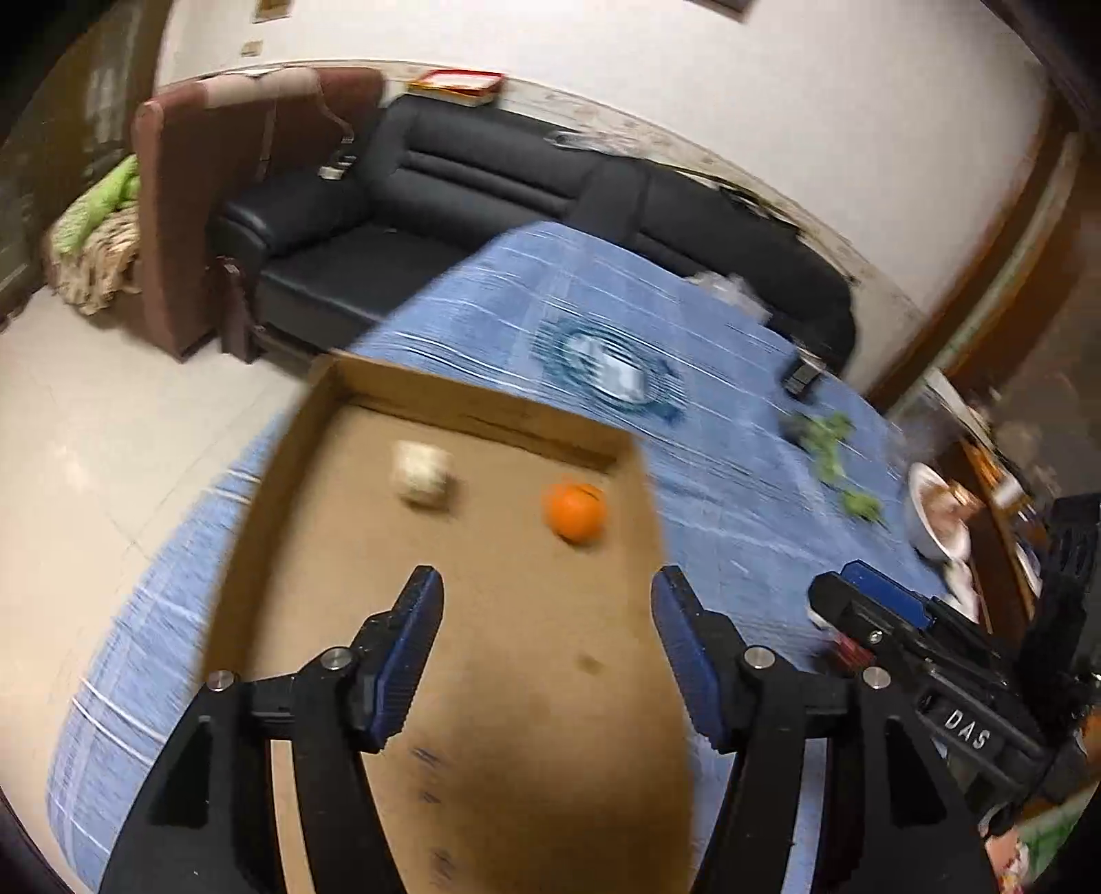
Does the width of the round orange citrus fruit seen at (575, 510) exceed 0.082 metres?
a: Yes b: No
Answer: b
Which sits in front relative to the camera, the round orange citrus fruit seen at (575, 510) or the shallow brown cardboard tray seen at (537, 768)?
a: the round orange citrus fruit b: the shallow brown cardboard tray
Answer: b
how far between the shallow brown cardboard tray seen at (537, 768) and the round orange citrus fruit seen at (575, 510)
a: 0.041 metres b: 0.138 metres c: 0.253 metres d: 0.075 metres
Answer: b
